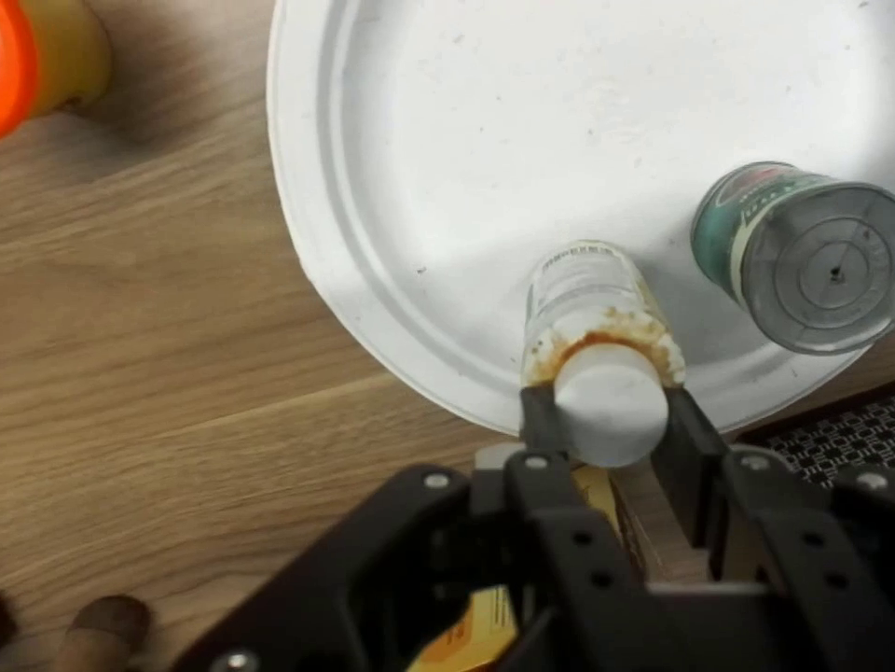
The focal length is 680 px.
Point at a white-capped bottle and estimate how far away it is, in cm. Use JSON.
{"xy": [610, 411], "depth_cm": 15.4}
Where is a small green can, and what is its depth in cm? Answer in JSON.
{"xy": [835, 266], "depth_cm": 17.1}
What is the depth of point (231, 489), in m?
0.287
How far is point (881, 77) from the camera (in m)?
0.204
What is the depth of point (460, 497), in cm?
11.7
